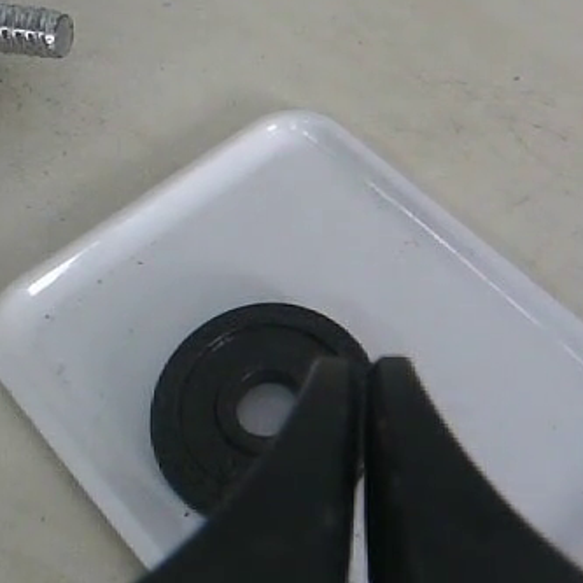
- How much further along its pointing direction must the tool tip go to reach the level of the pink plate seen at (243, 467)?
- No pink plate in view, so I can't say.
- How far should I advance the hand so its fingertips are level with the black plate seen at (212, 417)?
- 7.6in forward.
